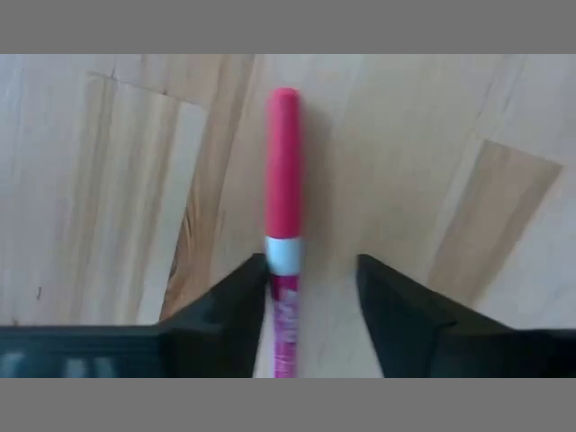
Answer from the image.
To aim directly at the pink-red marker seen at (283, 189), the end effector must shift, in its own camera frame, up.
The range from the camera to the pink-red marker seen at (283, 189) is 70 mm.
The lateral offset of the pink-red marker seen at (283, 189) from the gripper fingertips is 11 mm to the left.
